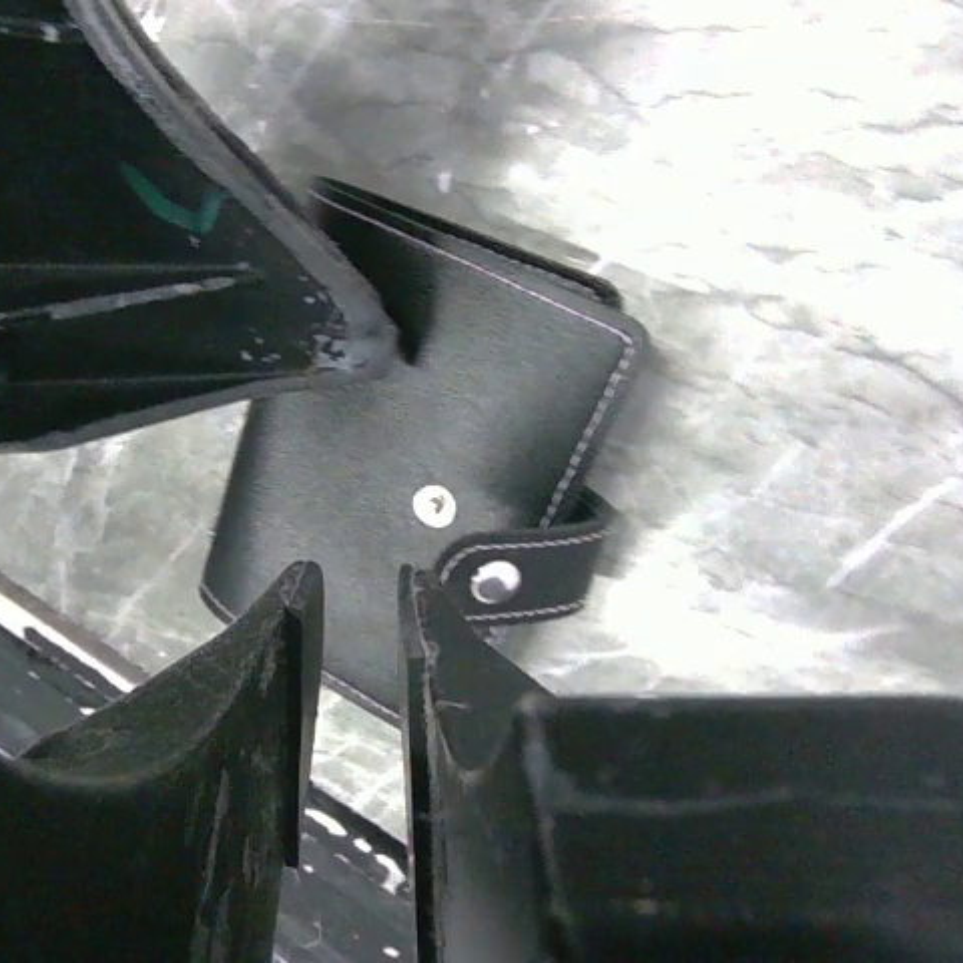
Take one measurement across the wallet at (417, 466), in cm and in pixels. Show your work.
Physical span: about 8.4 cm
Opposite edges: (249, 416), (608, 523)
Span in pixels = sqrt((608 - 249)^2 + (523 - 416)^2) = 375 px
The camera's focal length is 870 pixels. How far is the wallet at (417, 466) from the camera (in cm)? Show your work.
Distance = focal length * physical span / span in pixels = 870 * 8.4 / 375 = 19.5 cm
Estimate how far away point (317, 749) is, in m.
0.242
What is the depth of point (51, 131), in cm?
12.3
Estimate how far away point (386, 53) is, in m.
0.184
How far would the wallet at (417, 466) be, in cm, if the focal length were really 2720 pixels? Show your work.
Distance = focal length * physical span / span in pixels = 2720 * 8.4 / 375 = 60.9 cm
